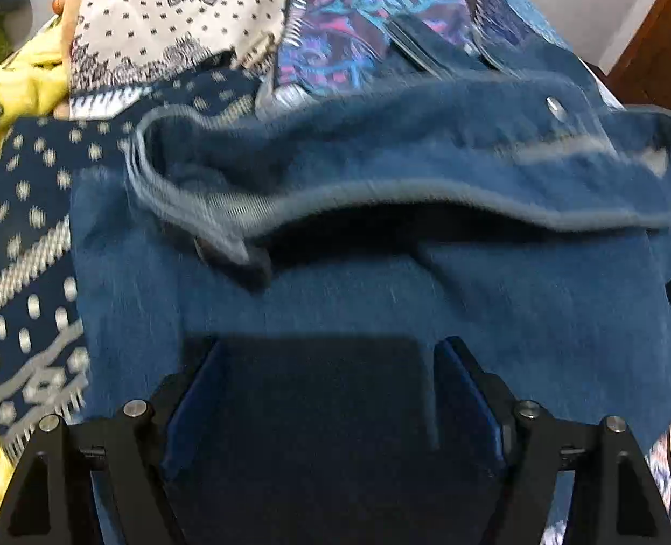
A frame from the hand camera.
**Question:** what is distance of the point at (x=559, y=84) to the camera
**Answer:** The point at (x=559, y=84) appears at a camera distance of 12.9 centimetres.

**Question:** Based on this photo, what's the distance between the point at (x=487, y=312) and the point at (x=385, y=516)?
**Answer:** The real-world distance between the point at (x=487, y=312) and the point at (x=385, y=516) is approximately 8.6 centimetres.

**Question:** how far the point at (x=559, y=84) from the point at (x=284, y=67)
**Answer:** In the real scene, the point at (x=559, y=84) and the point at (x=284, y=67) are separated by 19.6 centimetres, point to point.

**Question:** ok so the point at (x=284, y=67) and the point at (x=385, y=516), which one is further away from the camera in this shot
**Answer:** Of the pair the point at (x=284, y=67) and the point at (x=385, y=516), the one farther out is the point at (x=284, y=67).

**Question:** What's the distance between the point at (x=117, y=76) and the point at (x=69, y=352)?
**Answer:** Between the point at (x=117, y=76) and the point at (x=69, y=352), the distance is 24.0 centimetres.

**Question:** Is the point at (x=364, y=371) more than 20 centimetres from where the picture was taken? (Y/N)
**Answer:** N

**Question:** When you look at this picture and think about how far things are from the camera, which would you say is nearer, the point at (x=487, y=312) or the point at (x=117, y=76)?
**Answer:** Between the point at (x=487, y=312) and the point at (x=117, y=76), the one more in the foreground is the point at (x=487, y=312).

